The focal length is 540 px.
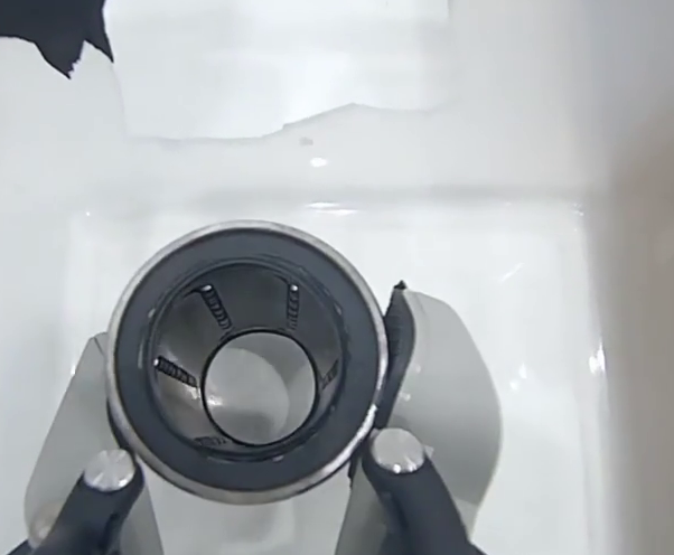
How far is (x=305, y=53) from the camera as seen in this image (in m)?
0.115

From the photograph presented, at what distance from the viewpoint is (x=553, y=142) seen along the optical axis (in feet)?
0.514

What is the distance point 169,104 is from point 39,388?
0.094 meters

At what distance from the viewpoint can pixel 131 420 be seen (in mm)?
93

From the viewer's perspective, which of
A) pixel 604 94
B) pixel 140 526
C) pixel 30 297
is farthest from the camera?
pixel 30 297

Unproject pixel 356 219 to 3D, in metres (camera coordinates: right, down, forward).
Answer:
(0.005, -0.018, 0.178)

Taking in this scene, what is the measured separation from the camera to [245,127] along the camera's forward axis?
139 mm

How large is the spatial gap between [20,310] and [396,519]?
0.134 m

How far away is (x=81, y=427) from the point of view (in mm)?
93

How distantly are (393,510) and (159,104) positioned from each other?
0.337 ft

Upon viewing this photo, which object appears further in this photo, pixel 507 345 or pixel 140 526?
pixel 507 345

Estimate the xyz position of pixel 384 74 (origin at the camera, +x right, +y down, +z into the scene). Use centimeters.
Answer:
(0.9, -4.4, 12.4)

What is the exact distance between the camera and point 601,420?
0.546 feet

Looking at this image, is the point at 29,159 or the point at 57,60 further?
the point at 29,159

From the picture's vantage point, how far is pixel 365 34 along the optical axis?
0.112m

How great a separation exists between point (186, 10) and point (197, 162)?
56 millimetres

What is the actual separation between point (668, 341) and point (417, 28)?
106 millimetres

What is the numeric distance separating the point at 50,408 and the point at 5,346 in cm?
2.3

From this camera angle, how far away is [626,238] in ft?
0.557

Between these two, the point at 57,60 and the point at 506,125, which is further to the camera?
the point at 506,125

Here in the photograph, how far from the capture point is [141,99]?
12.4 cm

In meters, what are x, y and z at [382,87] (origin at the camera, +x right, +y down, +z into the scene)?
(0.009, -0.043, 0.128)

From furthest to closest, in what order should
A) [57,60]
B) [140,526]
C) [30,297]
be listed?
[30,297] > [57,60] > [140,526]
